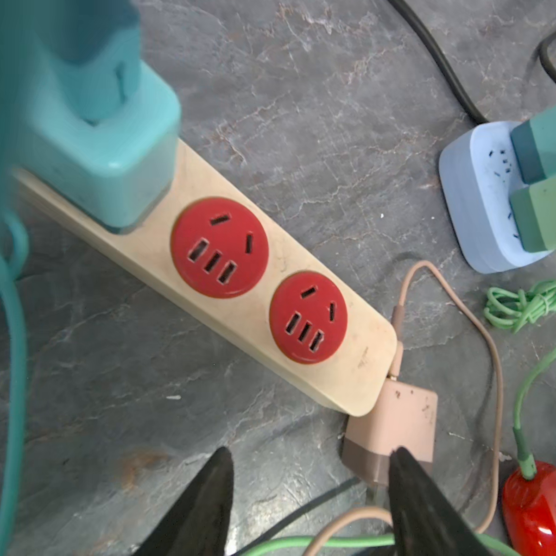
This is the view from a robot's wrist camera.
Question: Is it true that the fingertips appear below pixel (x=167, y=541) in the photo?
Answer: No.

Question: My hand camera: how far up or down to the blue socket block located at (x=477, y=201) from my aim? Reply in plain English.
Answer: In the wrist camera image, the vertical offset of the blue socket block located at (x=477, y=201) from the gripper's pointing line is 39 millimetres up.

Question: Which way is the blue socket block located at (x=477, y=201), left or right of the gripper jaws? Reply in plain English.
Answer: For alignment with the blue socket block located at (x=477, y=201), the direction of travel is right.

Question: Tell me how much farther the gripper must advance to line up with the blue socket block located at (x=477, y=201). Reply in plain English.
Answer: The blue socket block located at (x=477, y=201) lies ahead of the gripper tips, along the gripper axis, by 145 millimetres.

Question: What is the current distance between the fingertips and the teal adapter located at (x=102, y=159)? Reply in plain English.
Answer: The straight-line distance between the gripper tips and the teal adapter located at (x=102, y=159) is 91 millimetres.

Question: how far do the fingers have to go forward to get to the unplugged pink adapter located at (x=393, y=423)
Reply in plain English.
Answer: In the gripper's forward direction, the gap from the tips to the unplugged pink adapter located at (x=393, y=423) measures 41 millimetres.

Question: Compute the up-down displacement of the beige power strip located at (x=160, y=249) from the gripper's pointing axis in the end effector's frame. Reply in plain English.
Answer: In the eye-in-hand camera, the up/down gap between the gripper's aim and the beige power strip located at (x=160, y=249) is 48 millimetres up.

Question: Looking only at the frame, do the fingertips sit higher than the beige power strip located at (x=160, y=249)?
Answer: No.

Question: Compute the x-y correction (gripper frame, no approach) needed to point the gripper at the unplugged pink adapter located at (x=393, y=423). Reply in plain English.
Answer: To line the gripper up with the unplugged pink adapter located at (x=393, y=423) in its own frame, it should move 38 millimetres right and 35 millimetres down.

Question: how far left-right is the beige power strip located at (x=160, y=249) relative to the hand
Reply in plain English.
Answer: To be in line with the beige power strip located at (x=160, y=249), the fingertips should slide 54 millimetres left.

